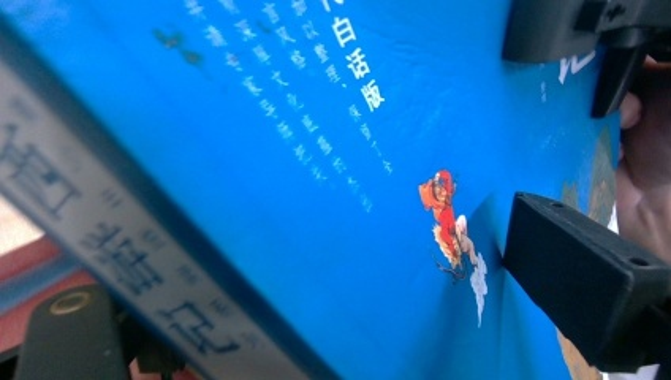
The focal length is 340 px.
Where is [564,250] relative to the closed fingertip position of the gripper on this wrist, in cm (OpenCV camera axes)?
(3.9, 0.6, -4.1)

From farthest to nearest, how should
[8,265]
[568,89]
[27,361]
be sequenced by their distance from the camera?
[568,89]
[8,265]
[27,361]

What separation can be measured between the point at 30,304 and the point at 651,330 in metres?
0.14

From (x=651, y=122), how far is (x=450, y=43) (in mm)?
147

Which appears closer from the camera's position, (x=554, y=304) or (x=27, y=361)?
(x=27, y=361)

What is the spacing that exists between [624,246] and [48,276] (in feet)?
0.47

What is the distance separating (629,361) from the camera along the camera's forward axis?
6.6 cm

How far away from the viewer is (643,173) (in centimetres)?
17.9

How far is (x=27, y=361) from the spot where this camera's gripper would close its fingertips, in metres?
0.09

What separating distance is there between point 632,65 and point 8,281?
0.22 m

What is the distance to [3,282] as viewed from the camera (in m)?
0.09

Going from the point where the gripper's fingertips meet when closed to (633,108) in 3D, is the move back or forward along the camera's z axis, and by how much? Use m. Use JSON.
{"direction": "forward", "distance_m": 0.041}

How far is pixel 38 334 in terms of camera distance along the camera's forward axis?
0.171 ft

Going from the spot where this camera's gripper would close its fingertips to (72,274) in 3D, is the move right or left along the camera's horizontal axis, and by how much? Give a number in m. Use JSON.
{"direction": "left", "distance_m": 0.088}

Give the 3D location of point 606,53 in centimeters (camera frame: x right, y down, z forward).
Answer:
(10.8, -5.5, 13.6)

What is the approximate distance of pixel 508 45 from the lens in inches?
3.59

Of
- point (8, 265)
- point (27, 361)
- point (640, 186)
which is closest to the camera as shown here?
point (27, 361)

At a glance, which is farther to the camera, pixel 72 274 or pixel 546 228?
pixel 72 274

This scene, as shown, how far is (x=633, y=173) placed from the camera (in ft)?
0.60

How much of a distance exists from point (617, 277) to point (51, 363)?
9.3 cm

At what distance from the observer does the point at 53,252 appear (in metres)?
0.10

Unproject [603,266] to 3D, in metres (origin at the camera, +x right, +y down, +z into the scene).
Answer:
(0.051, 0.015, 0.065)

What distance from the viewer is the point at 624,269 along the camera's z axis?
2.42 inches

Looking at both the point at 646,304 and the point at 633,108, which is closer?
the point at 646,304

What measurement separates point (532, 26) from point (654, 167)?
5.62 inches

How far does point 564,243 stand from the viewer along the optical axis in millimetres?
73

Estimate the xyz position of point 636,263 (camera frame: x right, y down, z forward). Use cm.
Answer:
(5.6, 1.4, 6.3)
